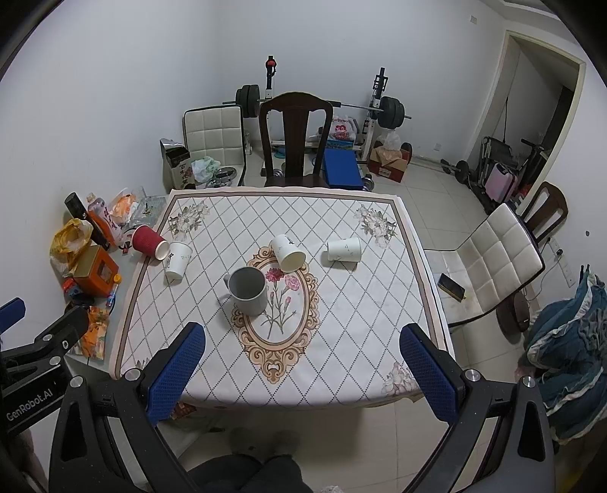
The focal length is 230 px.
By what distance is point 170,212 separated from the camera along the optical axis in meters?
0.737

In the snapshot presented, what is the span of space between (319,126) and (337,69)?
651 mm

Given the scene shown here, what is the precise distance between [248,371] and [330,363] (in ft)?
0.606

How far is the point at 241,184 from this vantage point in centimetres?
138.0

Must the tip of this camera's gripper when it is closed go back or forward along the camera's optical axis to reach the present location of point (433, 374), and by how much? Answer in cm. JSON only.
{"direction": "back", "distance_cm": 5.1}

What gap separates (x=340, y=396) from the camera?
1.445ft

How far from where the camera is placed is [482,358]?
1119 millimetres

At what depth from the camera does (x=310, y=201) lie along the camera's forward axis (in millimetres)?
796

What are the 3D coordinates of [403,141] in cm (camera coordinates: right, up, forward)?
(118.2, 134.3, 228.5)

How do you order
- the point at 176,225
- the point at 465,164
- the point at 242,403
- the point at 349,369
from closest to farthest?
the point at 242,403
the point at 349,369
the point at 176,225
the point at 465,164

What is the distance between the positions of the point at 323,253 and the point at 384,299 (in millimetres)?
213

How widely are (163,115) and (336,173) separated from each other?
1.318m

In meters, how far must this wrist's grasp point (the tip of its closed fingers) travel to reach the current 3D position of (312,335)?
0.422

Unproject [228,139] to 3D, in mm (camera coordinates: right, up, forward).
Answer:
(-472, 758, 1315)

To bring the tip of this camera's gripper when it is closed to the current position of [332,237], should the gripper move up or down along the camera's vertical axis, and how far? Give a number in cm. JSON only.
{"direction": "up", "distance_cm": 9.7}

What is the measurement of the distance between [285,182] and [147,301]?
109.8 centimetres

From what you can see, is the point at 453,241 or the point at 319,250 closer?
the point at 319,250

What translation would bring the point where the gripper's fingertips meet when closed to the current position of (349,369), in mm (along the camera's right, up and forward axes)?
(106, -217, 349)

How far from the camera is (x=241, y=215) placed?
74.1cm

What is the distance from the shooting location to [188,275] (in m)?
0.595

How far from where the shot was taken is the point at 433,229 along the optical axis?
1797 mm

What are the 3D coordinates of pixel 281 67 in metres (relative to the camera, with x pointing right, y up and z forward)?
(-0.187, 1.745, 1.613)

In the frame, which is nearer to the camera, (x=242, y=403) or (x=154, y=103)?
(x=242, y=403)

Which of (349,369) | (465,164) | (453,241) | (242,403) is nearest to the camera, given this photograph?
(242,403)

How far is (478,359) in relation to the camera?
1.114 m

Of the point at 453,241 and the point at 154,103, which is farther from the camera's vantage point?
the point at 453,241

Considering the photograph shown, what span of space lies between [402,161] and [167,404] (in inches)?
94.17
